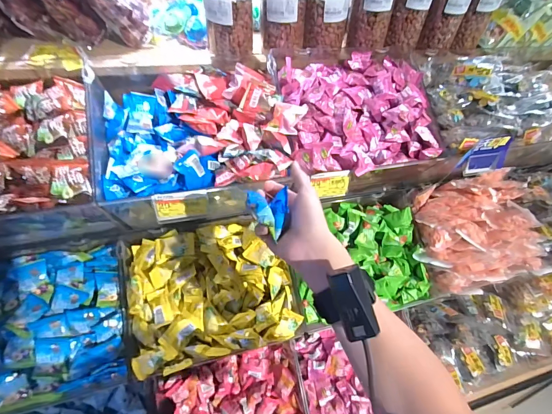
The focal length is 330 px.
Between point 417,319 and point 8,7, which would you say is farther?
point 417,319

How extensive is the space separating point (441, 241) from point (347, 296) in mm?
463

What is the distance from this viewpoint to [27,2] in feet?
1.93

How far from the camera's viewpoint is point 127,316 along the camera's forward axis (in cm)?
59.8

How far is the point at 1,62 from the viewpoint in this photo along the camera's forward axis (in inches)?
22.69

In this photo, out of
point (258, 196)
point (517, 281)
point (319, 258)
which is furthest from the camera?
point (517, 281)

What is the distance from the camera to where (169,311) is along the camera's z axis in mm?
608

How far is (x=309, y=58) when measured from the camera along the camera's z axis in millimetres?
652

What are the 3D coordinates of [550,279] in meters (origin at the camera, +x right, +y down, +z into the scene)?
(0.739, 0.196, 0.816)

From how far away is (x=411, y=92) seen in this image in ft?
1.98

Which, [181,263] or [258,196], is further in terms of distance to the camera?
[181,263]

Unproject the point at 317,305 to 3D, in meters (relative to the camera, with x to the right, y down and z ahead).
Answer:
(0.047, 0.109, 0.362)

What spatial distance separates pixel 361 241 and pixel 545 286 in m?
0.55

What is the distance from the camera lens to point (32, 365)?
1.850 feet

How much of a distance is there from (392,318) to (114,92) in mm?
626

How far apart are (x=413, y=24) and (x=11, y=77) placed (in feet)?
2.40

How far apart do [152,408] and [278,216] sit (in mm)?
554

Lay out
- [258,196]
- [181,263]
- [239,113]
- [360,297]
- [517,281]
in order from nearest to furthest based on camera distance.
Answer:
[360,297] → [258,196] → [239,113] → [181,263] → [517,281]

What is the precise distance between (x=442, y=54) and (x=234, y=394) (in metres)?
0.90

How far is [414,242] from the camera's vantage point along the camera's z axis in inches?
27.86

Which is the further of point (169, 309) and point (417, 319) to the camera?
point (417, 319)

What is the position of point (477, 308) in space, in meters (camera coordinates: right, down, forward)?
(0.514, 0.258, 0.789)

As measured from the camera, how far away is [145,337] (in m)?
0.60
